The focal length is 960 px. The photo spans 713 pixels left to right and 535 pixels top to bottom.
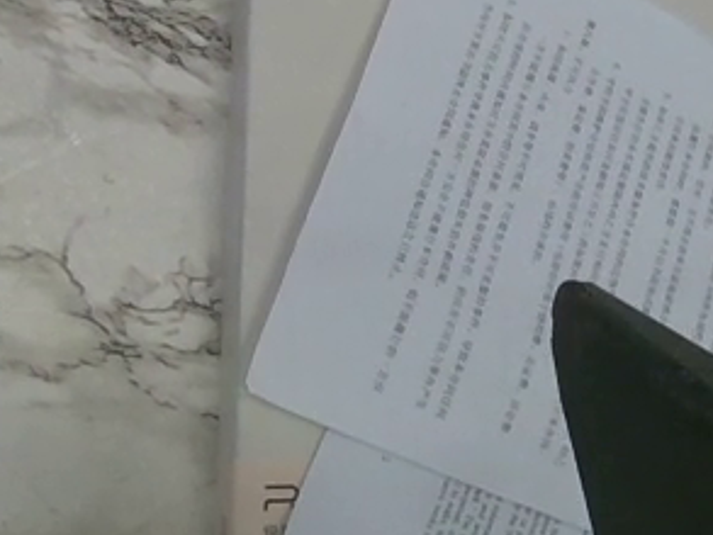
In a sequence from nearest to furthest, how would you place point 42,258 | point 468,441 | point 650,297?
point 42,258
point 468,441
point 650,297

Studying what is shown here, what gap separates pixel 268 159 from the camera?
335mm

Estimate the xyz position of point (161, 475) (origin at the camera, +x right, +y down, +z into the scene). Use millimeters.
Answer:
(-68, 72, 335)

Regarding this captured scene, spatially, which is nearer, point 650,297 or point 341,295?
point 341,295

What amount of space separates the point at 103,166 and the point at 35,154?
0.02 metres

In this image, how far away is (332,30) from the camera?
34.7cm

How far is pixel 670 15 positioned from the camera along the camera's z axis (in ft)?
1.32

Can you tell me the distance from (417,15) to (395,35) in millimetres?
13

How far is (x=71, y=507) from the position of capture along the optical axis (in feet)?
1.07

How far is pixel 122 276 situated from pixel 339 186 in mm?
83

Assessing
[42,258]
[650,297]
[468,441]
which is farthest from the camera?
[650,297]

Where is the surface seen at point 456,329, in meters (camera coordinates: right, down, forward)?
(0.036, 0.022, 0.354)

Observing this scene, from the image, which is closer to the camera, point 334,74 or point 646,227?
point 334,74

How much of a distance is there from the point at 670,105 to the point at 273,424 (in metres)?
0.21

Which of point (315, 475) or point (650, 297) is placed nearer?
point (315, 475)

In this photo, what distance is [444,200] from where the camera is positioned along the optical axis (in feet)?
1.17

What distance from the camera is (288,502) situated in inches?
12.91

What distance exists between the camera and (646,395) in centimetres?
11.2

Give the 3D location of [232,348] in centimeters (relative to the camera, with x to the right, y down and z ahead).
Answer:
(-4.3, 2.8, 33.4)

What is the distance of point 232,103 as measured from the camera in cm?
35.0

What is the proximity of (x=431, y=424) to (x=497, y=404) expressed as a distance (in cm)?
2.7

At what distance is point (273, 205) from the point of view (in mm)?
335

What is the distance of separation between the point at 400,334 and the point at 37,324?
12.7 cm
